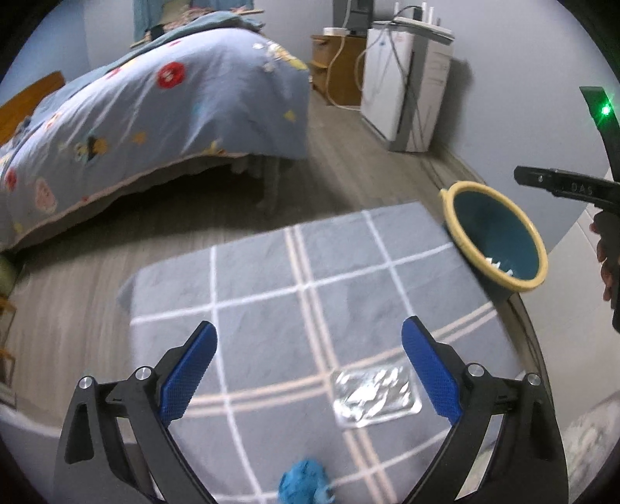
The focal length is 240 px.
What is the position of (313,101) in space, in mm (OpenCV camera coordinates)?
(26, -1043, 1415)

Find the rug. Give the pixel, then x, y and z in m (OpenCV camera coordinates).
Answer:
[271,279], at (-0.051, 0.037, 0.315)

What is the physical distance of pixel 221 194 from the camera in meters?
0.772

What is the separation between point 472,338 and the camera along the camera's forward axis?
0.253 m

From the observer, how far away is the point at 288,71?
0.456m

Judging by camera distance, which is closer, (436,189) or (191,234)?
(191,234)

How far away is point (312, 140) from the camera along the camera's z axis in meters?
1.017

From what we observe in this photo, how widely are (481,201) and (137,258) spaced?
0.952 m

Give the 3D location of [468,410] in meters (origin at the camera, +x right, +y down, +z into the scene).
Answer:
(0.045, 0.045, 0.045)

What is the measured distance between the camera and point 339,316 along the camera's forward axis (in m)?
0.285

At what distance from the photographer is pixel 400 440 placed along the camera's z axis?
0.616ft

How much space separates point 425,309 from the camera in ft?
0.939

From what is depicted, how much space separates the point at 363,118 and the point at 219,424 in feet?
4.522

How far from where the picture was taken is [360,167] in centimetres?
88.3

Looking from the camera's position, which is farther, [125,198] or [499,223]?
[125,198]

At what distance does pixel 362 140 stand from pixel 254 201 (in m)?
0.638

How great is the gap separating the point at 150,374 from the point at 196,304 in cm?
25.1
